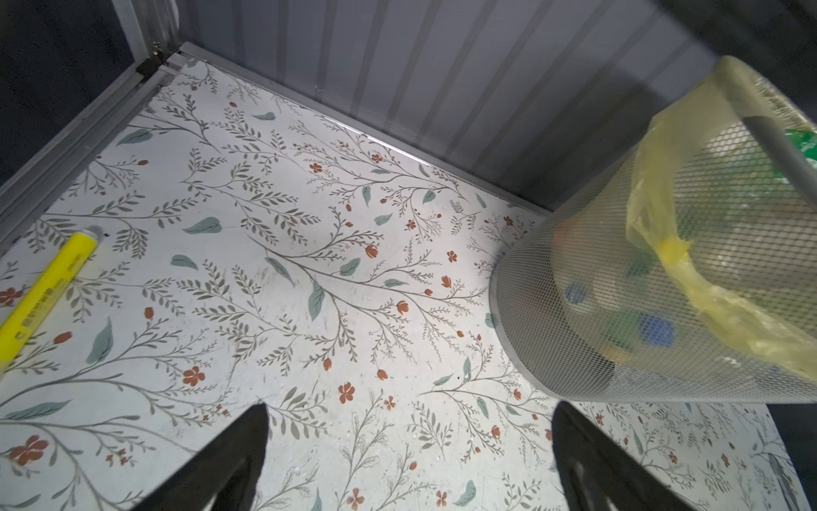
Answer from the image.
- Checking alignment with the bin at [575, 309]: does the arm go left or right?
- Right
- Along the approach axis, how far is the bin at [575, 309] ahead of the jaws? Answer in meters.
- About 0.172 m
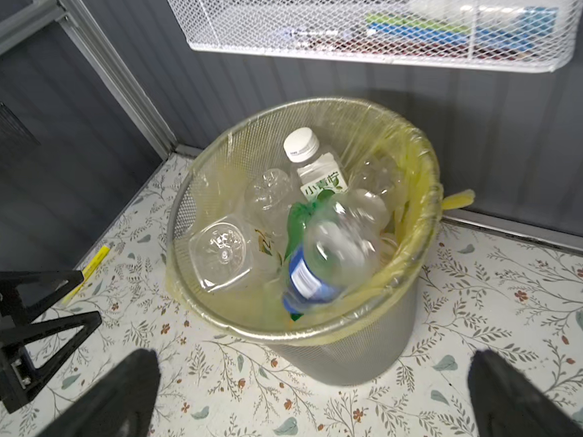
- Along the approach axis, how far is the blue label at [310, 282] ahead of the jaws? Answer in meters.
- About 0.155 m
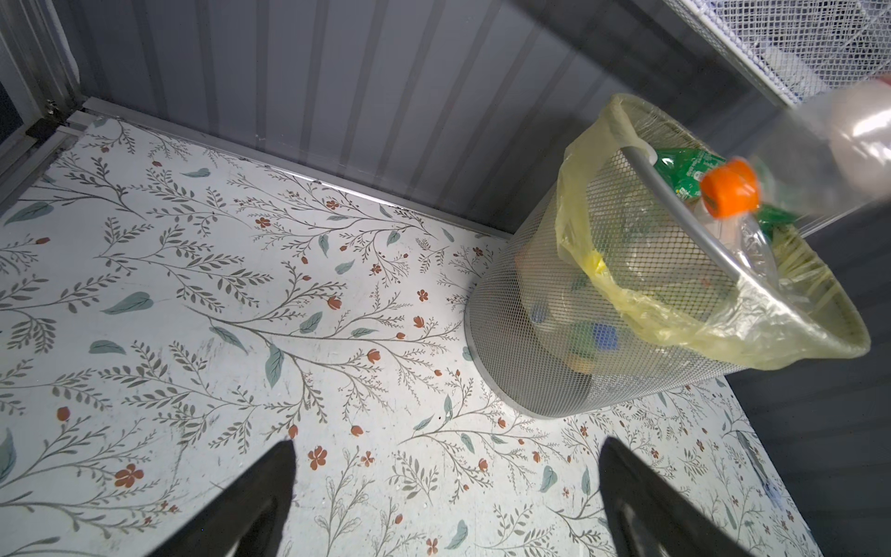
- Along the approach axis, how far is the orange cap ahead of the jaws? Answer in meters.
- About 0.166 m
